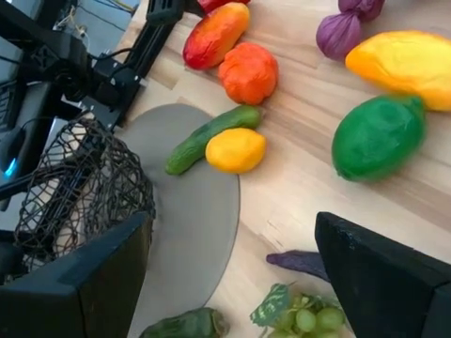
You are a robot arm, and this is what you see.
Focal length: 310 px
sideways offset of the green fruit located at [381, 131] from fingertips (millimeters; positive means right): 131
the cucumber located at [242, 117] from gripper fingertips (millimeters): 299
tool-frame up/down offset to the yellow pepper located at [410, 61] (millimeters; use signs: + is up): 53
the yellow pepper located at [410, 61] forward offset from the fingertips along the gripper's pointing direction (millimeters): 179
TCP to the green fruit located at [381, 131] along tool axis (millimeters): 148
left or right from the jaws to the yellow pepper located at [410, 61]: right
